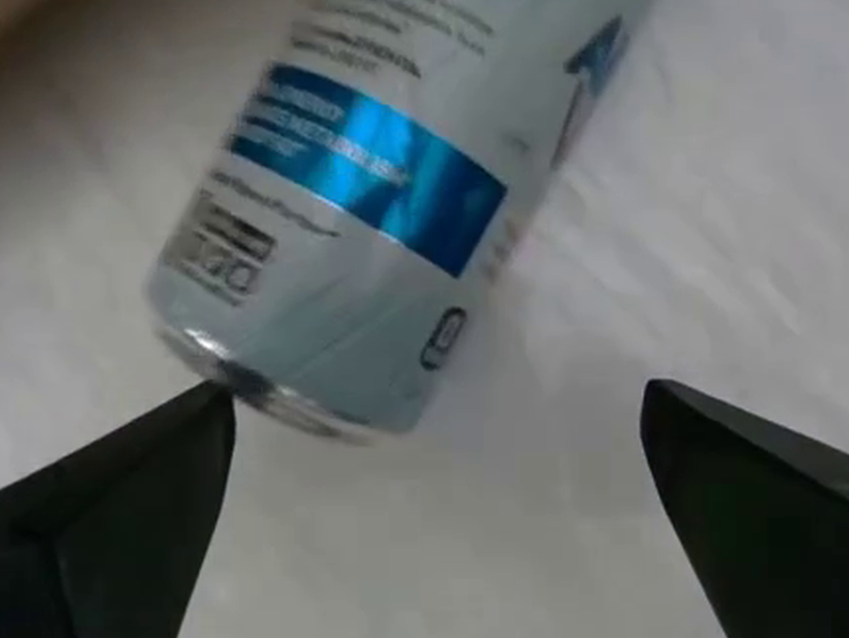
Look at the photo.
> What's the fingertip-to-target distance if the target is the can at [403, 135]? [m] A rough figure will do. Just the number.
0.05
